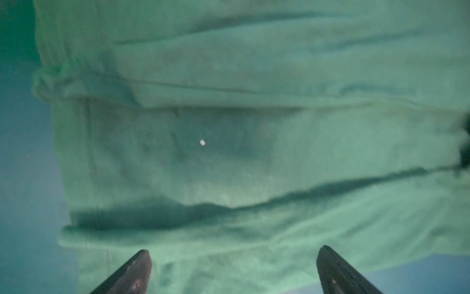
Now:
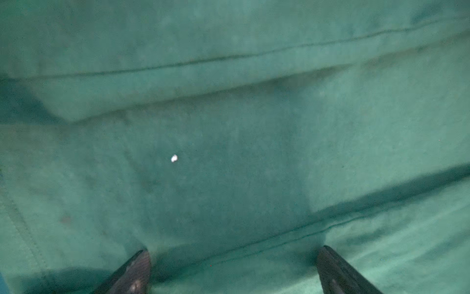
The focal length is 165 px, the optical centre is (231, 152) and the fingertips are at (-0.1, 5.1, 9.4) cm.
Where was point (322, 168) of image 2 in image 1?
[289, 165]
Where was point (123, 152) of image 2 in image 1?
[171, 133]
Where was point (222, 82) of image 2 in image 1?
[241, 103]
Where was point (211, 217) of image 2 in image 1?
[217, 185]
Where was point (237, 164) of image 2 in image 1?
[239, 153]
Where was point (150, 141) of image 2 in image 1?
[189, 129]
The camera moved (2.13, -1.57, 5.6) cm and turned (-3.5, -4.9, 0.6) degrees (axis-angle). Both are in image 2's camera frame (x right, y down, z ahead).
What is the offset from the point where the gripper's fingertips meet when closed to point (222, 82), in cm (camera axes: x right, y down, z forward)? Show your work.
Same point in image 1: (241, 103)
Lens distortion: small
Corrected for the turn = (241, 103) rotated by (3.5, 4.9, -0.6) degrees = (255, 91)
Disparity in x = 255 - 222 = 33 px
Pixels from centre = 255 - 231 = 24 px
Depth = (focal length × move right - pixels from centre × move ahead) / disparity = (165 × 2.13 - 24 × 5.6) / 33 = (351.45 - 134.4) / 33 = 217.05 / 33 = 6.6 cm
Right of the camera ≈ -0.4 cm
Down from the camera ≈ -2.6 cm
Offset = (right, down, depth) - fingertips = (-0.4, -2.6, 6.6) - (-0.1, 5.1, 9.4) = (-0.3, -7.7, -2.8) cm
Between the fingers? no
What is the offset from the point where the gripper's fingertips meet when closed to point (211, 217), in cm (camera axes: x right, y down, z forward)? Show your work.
Same point in image 1: (217, 185)
Lens distortion: small
Corrected for the turn = (217, 185) rotated by (3.5, 4.9, -0.6) degrees = (232, 175)
Disparity in y = 175 - 217 = -42 px
Pixels from centre = 175 - 152 = 23 px
Depth = (focal length × move down - pixels from centre × move ahead) / disparity = (165 × (-1.57) - 23 × 5.6) / (-42) = (-259.05 - 128.8) / (-42) = -387.85 / (-42) = 9.2 cm
Right of the camera ≈ -1.1 cm
Down from the camera ≈ 3.4 cm
Offset = (right, down, depth) - fingertips = (-1.1, 3.4, 9.2) - (-0.1, 5.1, 9.4) = (-1.0, -1.7, -0.2) cm
Between the fingers? maybe
